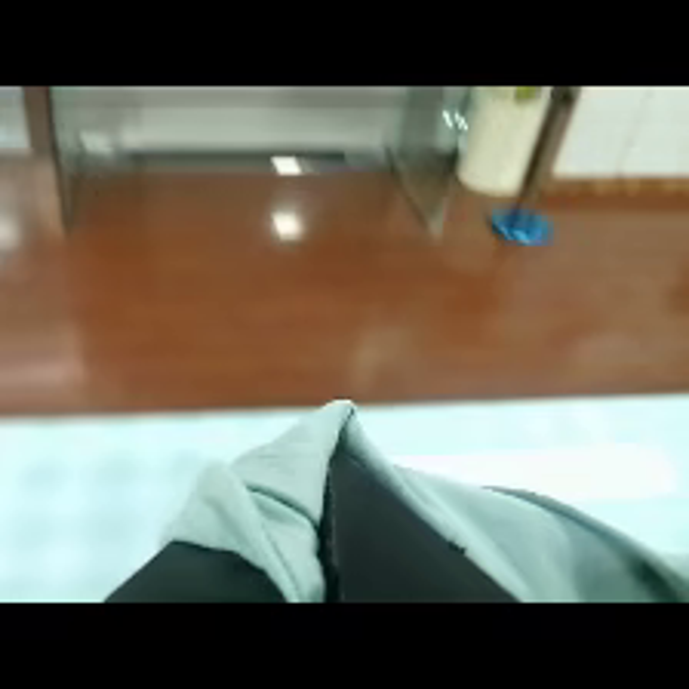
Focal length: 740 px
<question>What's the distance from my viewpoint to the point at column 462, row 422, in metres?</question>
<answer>Roughly 0.898m.</answer>
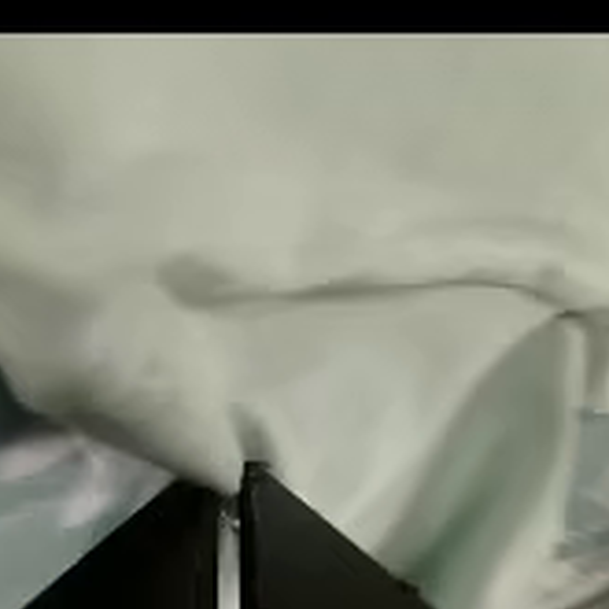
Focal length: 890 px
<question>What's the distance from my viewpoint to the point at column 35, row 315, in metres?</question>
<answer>Roughly 0.134m.</answer>
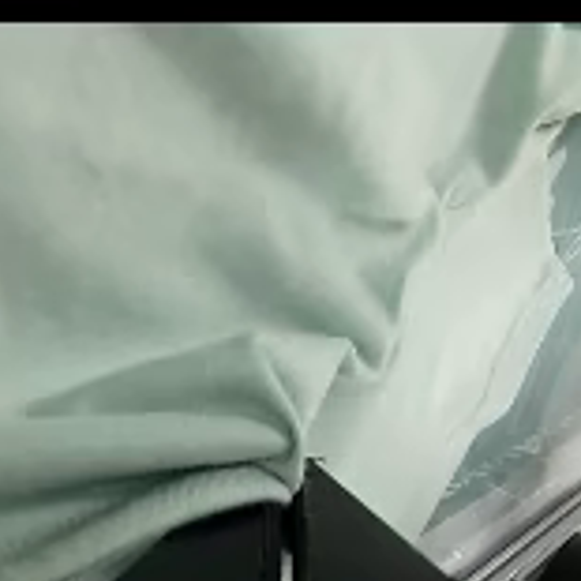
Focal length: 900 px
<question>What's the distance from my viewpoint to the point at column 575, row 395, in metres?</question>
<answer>Roughly 0.461m.</answer>
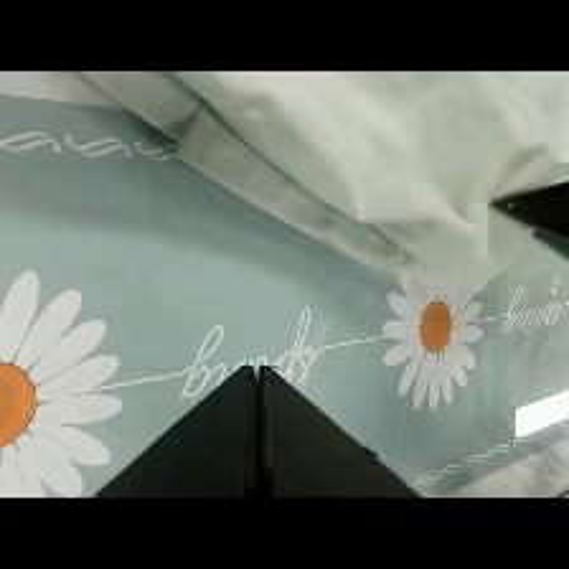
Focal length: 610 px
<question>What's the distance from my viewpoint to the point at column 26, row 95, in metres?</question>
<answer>Roughly 0.264m.</answer>
